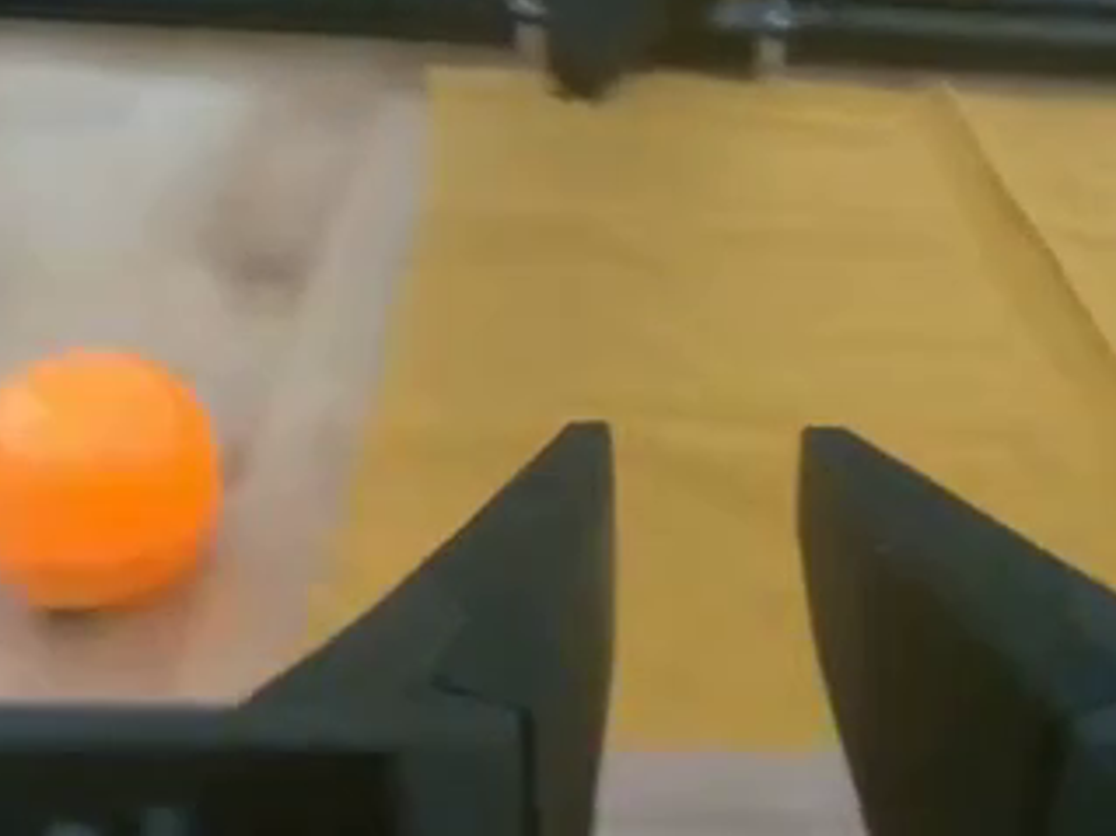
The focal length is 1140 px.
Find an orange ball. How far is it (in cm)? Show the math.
Position in the image: (85, 452)
Edge pixels: (89, 351), (89, 606)
Size in the image = 606 − 351 = 255 px
Physical size ≈ 5.4 cm
Depth = focal length × physical size / size in the image = 1140 × 5.4 / 255 = 24.1 cm
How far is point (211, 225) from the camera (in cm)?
38.1
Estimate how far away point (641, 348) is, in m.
0.335
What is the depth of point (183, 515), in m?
0.243
